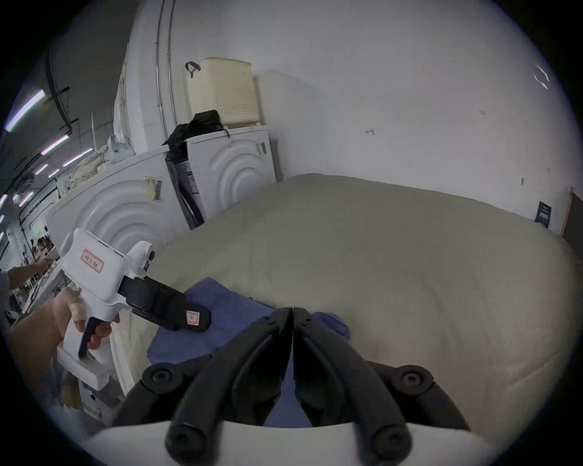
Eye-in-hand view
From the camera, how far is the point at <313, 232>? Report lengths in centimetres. ~43.5 centimetres
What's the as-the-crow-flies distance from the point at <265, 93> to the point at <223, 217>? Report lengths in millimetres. ~961 millimetres
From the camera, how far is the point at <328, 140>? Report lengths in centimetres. ~90.8 centimetres
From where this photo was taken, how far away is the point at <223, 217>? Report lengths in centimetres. ~60.6 centimetres
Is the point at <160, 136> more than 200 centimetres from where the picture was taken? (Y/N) N
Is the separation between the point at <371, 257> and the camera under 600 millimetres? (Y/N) Y
